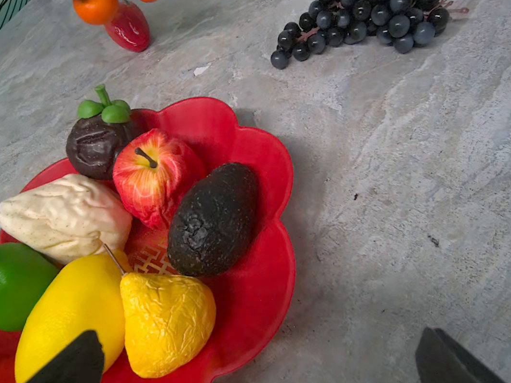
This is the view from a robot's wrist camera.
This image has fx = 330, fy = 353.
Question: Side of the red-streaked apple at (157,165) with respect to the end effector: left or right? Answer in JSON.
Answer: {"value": "left"}

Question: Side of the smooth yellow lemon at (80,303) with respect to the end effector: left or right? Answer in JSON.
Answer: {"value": "left"}

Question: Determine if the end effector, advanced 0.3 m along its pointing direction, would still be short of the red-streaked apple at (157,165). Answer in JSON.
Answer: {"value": false}

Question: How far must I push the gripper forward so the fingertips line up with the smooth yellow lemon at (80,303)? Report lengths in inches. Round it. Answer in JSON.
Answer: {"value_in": 3}

